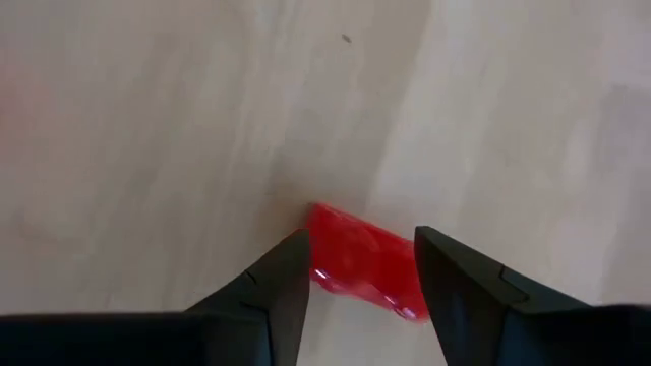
Checking: how far is point (612, 177) from my camera right now? Give it in centimeters. Answer: about 17.9 cm
Guess how far point (177, 258) is from the lens. Give it in centimeters. Answer: about 14.3 cm
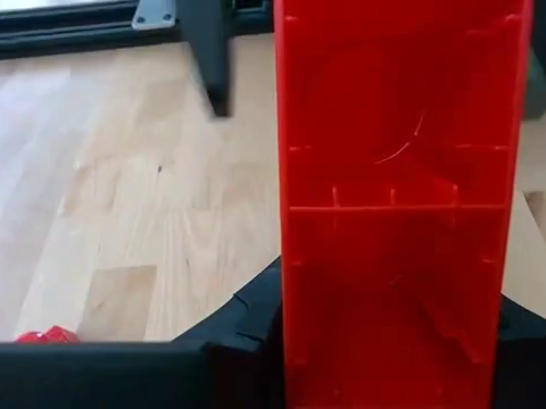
Checking: how far is point (269, 349) from my camera right now? Give it in centimeters. Answer: about 6.6 cm
Guess how far point (146, 281) is from the lens. Give it in centimeters. Answer: about 27.4 cm
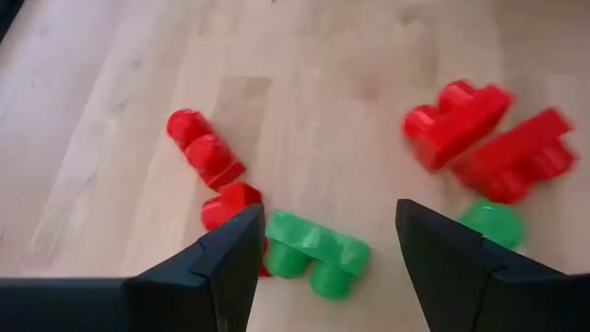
Checking: how far is point (417, 118) from my camera right now? Give it in centimeters. Answer: about 20.6 cm
Guess how far point (442, 281) is from the lens. Give it in centimeters. Answer: about 7.6 cm
